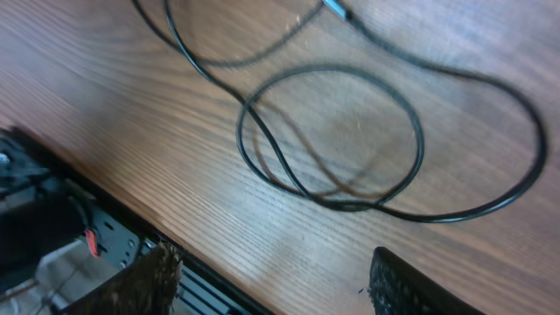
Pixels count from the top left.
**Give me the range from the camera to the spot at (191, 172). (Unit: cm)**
31.0 cm

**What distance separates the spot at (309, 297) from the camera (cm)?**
30.5 cm

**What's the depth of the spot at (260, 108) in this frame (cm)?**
26.1 cm

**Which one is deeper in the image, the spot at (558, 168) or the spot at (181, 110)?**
the spot at (181, 110)

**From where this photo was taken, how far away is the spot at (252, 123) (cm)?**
26.8 cm

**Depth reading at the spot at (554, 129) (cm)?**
19.4 cm

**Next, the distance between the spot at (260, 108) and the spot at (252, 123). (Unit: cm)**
1.7 cm

